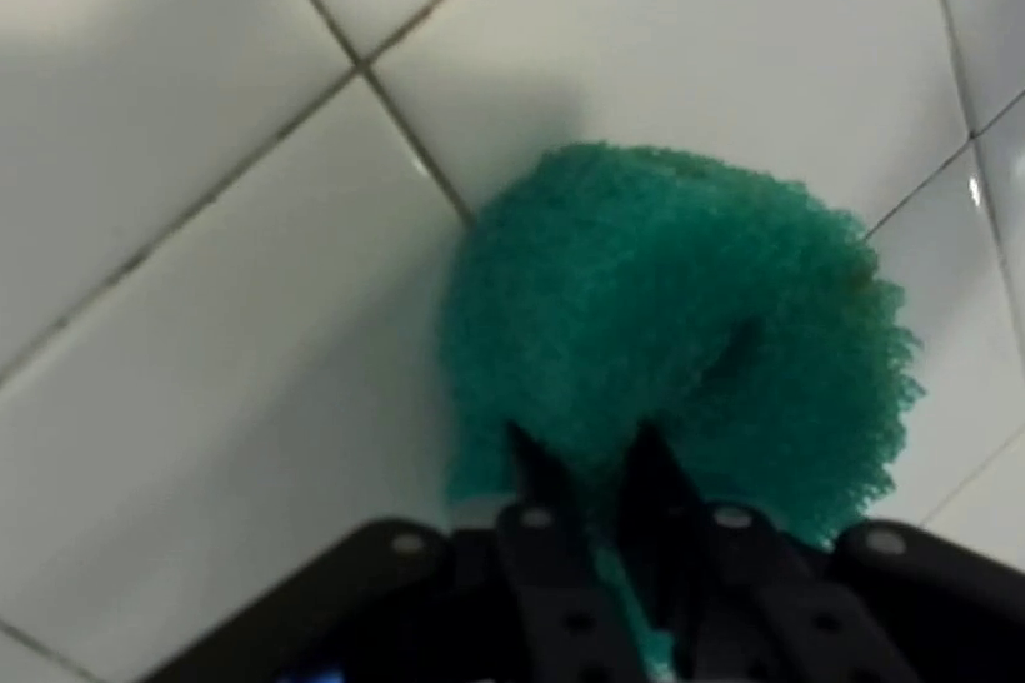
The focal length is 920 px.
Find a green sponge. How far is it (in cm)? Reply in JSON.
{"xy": [670, 299], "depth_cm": 14.7}
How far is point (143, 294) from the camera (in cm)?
15.2
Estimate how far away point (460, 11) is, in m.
0.154
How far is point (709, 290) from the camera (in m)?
0.149
